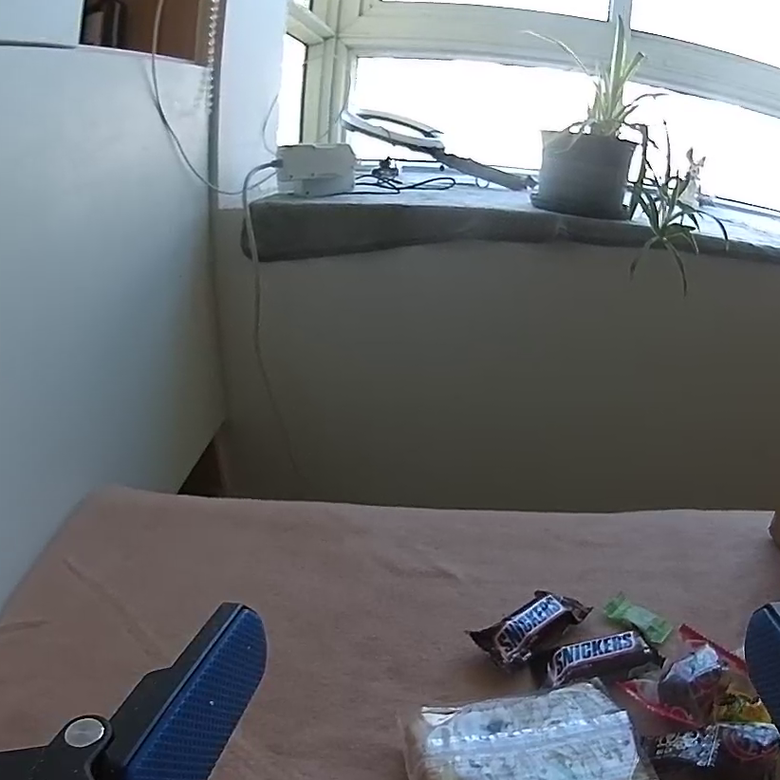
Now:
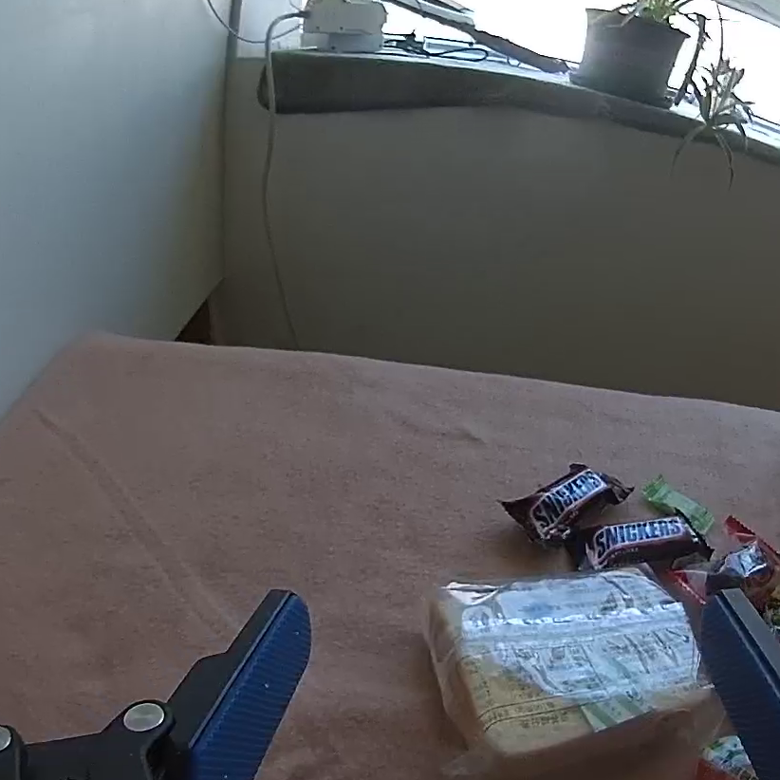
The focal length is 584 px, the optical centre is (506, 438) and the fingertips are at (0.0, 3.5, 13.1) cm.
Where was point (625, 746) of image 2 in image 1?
out of view
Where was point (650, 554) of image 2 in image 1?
[603, 669]
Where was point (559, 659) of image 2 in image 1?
[508, 767]
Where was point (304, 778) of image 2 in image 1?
out of view
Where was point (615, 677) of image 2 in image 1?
out of view
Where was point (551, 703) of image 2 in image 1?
out of view
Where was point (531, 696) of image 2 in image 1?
out of view
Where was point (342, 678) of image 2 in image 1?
out of view
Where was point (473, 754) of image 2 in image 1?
out of view
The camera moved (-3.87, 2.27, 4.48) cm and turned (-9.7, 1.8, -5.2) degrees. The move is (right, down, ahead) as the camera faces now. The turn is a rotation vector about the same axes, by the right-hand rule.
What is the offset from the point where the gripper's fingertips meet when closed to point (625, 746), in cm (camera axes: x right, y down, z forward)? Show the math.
In image 1: out of view, so can't triangulate
Estimated depth: about 21.0 cm
Right of the camera: about 4.8 cm
Down from the camera: about 12.5 cm
From the fingertips = (right, down, depth) - fingertips = (4.8, 12.5, 21.0) - (0.0, 3.5, 13.1) = (4.8, 9.0, 7.9) cm
Would the fingertips close on that exact spot? no
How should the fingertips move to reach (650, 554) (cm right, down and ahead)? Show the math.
In image 1: (603, 669)
Lens distortion: significant, but it mostly cancels in the depth
Without the rotation = (603, 669) rotated by (9.7, -1.8, 5.2) degrees = (564, 567)
Shift in x = 564 - 650 = -86 px
Pixels from centre = 564 - 506 = 58 px
Depth = (focal length * move right - pixels from centre * move ahead) / shift = (584 * (-3.87) - 58 * 4.48) / (-86) = (-2260.08 - 259.84) / (-86) = -2519.92 / (-86) = 29.3 cm
Right of the camera: about 7.5 cm
Down from the camera: about 6.0 cm
From the fingertips = (right, down, depth) - fingertips = (7.5, 6.0, 29.3) - (0.0, 3.5, 13.1) = (7.5, 2.5, 16.2) cm
Would the fingertips close on that exact spot? no
